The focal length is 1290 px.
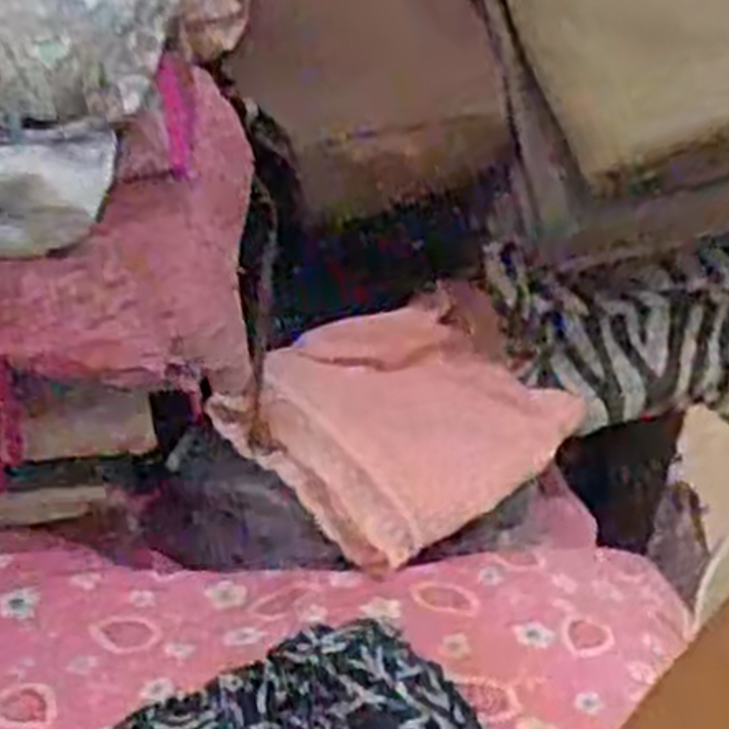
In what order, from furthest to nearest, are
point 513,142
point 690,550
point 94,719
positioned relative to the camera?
point 690,550 → point 513,142 → point 94,719

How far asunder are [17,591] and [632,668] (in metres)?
0.272

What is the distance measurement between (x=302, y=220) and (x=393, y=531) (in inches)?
6.27

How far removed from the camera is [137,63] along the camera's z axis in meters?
0.560

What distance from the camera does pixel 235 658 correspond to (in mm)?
535

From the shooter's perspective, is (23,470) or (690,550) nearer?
(23,470)

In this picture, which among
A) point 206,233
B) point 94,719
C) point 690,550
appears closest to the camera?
point 94,719

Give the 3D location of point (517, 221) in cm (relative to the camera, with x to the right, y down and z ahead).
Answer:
(7.5, -6.9, 65.6)

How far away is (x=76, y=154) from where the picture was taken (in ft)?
1.747

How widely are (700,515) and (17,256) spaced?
90.9 centimetres

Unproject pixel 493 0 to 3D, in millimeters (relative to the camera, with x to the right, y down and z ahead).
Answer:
(61, -172, 641)

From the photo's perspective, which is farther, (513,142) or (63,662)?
(513,142)

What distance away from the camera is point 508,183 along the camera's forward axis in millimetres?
648

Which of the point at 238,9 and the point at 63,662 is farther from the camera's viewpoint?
the point at 238,9

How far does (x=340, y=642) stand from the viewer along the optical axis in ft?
1.648

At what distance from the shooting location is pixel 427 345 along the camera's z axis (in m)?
0.669

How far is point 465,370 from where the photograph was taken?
2.196 ft

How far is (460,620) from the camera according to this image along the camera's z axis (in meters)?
0.555

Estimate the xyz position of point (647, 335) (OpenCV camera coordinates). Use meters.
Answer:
(0.145, -0.014, 0.685)

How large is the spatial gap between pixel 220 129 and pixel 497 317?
17.4 cm

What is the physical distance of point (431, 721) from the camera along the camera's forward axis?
0.481 meters

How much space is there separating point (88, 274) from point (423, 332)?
199 millimetres
